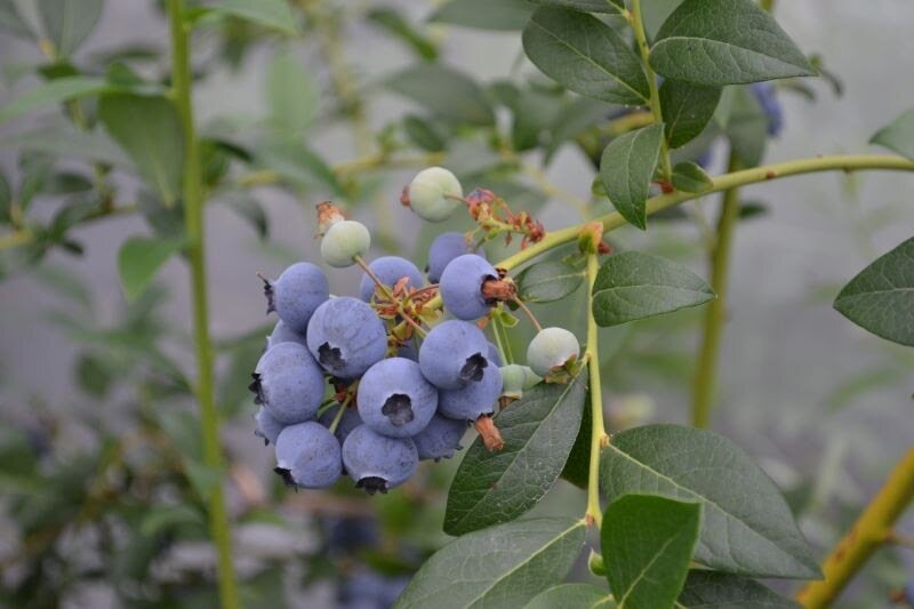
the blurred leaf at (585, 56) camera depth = 337 mm
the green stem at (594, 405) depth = 308 mm
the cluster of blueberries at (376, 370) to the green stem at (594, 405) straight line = 46 mm
